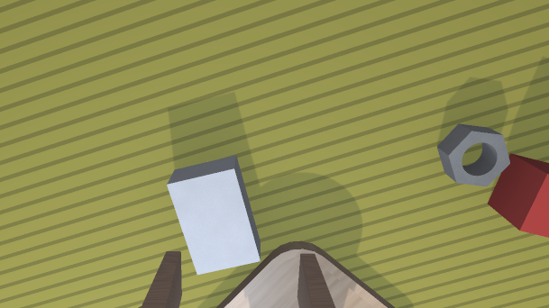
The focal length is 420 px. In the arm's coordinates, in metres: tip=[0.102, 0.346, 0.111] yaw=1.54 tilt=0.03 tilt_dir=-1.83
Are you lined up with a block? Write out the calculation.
Block: at (215, 214)
Where the gripper would land: (248, 153)
Offset right in the picture ≈ -0.021 m
Offset up in the picture ≈ -0.036 m
Picture right, in the arm's axes = (cos(yaw), sin(yaw)) = (cos(1.54), sin(1.54)) = (0.031, 1.000)
Picture up, in the arm's axes = (-sin(yaw), cos(yaw)) = (-1.000, 0.031)
Move = offset right × picture right + offset up × picture up = -0.021 × (0.031, 1.000) + (-0.036) × (-1.000, 0.031) = (0.035, -0.022) m
New position = tip + move = (0.102, 0.346) + (0.035, -0.022) = (0.137, 0.324) m
Length of the move = √(0.035² + (-0.022)²) = 0.041 m
Lined up (within 0.02 m)? 0.041 ≥ 0.02, so no
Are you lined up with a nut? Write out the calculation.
Nut: at (484, 163)
Where the gripper would land: (248, 153)
Offset right in the picture ≈ 0.171 m
Offset up in the picture ≈ 0.002 m
Picture right, in the arm's axes = (cos(yaw), sin(yaw)) = (cos(1.54), sin(1.54)) = (0.031, 1.000)
Picture up, in the arm's axes = (-sin(yaw), cos(yaw)) = (-1.000, 0.031)
Move = offset right × picture right + offset up × picture up = 0.171 × (0.031, 1.000) + 0.002 × (-1.000, 0.031) = (0.003, 0.171) m
New position = tip + move = (0.102, 0.346) + (0.003, 0.171) = (0.105, 0.517) m
Length of the move = √(0.003² + 0.171²) = 0.171 m
Lined up (within 0.02 m)? 0.171 ≥ 0.02, so no
